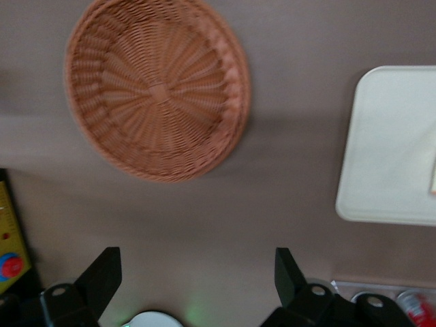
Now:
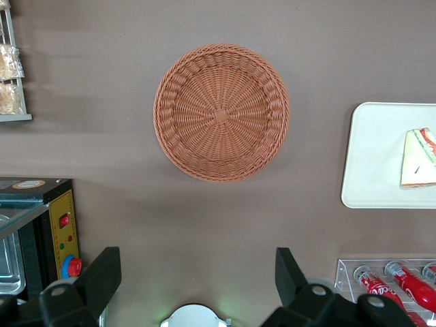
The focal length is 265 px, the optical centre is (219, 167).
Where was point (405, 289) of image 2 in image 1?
out of view
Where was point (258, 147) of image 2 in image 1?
[214, 134]
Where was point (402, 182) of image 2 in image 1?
[433, 189]
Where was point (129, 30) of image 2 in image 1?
out of view
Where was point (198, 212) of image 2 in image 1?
[150, 213]
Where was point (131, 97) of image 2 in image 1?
[51, 68]
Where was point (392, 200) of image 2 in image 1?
[414, 212]
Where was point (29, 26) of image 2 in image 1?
out of view
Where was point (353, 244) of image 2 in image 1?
[353, 263]
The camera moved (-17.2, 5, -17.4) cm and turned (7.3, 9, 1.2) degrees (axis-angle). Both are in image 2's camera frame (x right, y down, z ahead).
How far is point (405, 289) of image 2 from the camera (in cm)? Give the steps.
Match in image 1: out of view, so can't triangulate
Estimated depth ≈ 64.3 cm
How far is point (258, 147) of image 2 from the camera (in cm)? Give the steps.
Match in image 1: (214, 134)
Lens distortion: small
Without the rotation = (214, 134) rotated by (-7.3, -9, -1.2) degrees = (172, 168)
Shift in x = 172 - 258 = -86 px
Pixels from centre = 172 - 219 = -47 px
Depth = (focal length * move right - pixels from centre * move ahead) / shift = (265 * (-17.2) - (-47) * (-17.4)) / (-86) = (-4558 - 817.8) / (-86) = -5375.8 / (-86) = 62.5 cm
